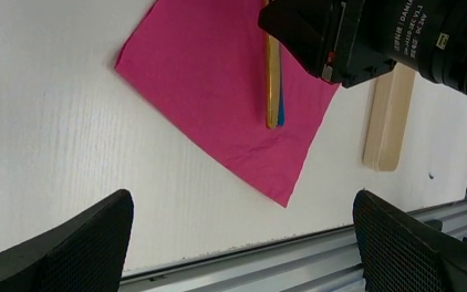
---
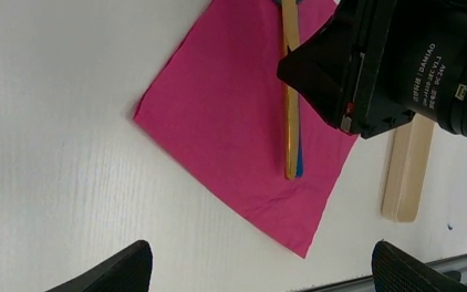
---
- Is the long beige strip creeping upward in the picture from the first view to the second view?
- no
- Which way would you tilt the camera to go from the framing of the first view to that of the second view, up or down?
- up
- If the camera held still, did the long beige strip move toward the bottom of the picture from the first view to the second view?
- yes
